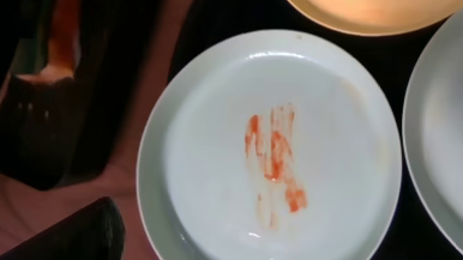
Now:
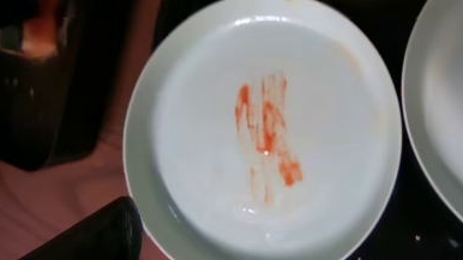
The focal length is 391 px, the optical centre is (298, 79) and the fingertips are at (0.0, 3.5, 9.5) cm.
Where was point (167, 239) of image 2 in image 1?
out of view
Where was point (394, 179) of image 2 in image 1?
[393, 209]
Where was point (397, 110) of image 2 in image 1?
[398, 144]
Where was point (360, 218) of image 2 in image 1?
[359, 246]
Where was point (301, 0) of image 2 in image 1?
[311, 39]
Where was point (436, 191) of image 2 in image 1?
[433, 221]
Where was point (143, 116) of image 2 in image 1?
[156, 141]
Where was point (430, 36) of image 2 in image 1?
[429, 76]
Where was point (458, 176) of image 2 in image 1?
[455, 209]
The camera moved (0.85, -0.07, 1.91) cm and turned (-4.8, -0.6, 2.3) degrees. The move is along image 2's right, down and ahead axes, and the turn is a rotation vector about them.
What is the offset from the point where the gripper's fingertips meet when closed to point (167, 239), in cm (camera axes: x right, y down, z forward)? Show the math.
Same point in image 1: out of view, so can't triangulate
Estimated depth ≈ 24.4 cm
Right of the camera = (x − centre x) × depth / focal length = (167 − 298) × 24.4 / 391 = -8.2 cm
Down from the camera = (y − centre y) × depth / focal length = (239 − 79) × 24.4 / 391 = 10.0 cm
From the fingertips = (right, down, depth) − fingertips = (-8.2, 10.0, 24.4) − (0.0, 3.5, 9.5) = (-8.2, 6.5, 14.9) cm
Between the fingers? no
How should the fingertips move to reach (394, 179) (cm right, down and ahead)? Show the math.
Same point in image 1: (393, 209)
Lens distortion: small
With the camera's turn undone = (393, 209) rotated by (4.8, 0.6, -2.3) degrees = (399, 170)
Disparity in y = 170 − 179 = -9 px, too small to triangulate
Estimated depth ≈ 21.2 cm
Right of the camera = (x − centre x) × depth / focal length = (394 − 298) × 21.2 / 391 = 5.2 cm
Down from the camera = (y − centre y) × depth / focal length = (179 − 79) × 21.2 / 391 = 5.4 cm
From the fingertips = (right, down, depth) − fingertips = (5.2, 5.4, 21.2) − (0.0, 3.5, 9.5) = (5.2, 1.9, 11.7) cm
Between the fingers? no
